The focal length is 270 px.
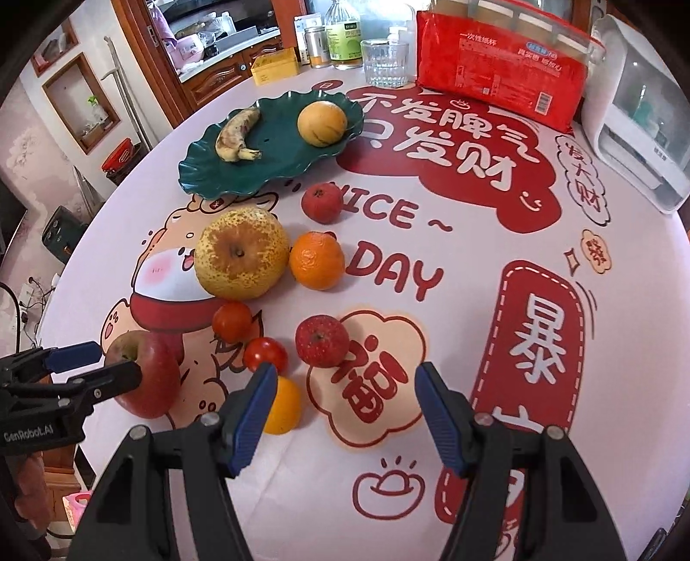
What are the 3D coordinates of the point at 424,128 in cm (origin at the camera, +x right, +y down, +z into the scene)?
(10.1, -19.8, 28.9)

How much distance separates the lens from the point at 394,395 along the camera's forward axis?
0.509 ft

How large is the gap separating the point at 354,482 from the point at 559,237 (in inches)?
10.86

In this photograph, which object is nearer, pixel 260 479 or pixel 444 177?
pixel 260 479

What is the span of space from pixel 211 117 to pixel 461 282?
537 millimetres

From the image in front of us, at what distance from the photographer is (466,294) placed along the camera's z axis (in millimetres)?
181

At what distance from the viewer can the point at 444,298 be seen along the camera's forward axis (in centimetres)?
18.2

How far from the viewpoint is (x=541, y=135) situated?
28.1cm

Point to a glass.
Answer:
(385, 65)

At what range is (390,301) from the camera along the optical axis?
0.186m

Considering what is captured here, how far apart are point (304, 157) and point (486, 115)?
292mm

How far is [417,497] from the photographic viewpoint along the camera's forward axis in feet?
0.394

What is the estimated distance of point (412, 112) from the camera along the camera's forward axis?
0.313m

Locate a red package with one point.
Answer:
(495, 65)

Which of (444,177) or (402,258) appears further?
(444,177)

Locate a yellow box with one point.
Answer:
(275, 65)

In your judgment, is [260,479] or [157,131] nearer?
[260,479]

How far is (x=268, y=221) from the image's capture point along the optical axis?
0.567 ft

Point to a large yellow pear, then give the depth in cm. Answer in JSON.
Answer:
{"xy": [240, 255], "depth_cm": 16.2}

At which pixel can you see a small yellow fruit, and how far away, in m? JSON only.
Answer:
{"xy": [284, 406], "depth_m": 0.136}

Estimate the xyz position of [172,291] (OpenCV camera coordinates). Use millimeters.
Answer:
(-165, 8, 214)

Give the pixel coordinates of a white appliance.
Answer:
(638, 111)

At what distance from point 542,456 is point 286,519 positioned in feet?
0.537
